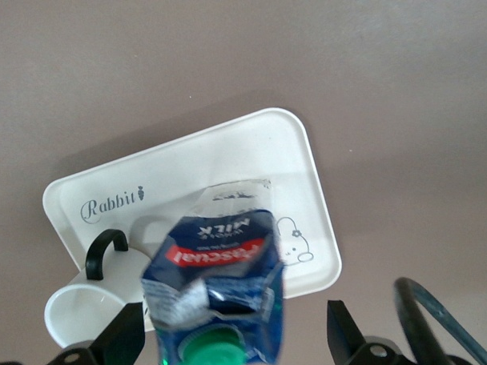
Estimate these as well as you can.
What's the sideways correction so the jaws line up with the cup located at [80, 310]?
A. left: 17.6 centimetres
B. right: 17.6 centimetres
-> A
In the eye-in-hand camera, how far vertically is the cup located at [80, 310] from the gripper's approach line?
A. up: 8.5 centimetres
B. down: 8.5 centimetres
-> B
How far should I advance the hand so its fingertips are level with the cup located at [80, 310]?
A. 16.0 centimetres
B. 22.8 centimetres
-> A
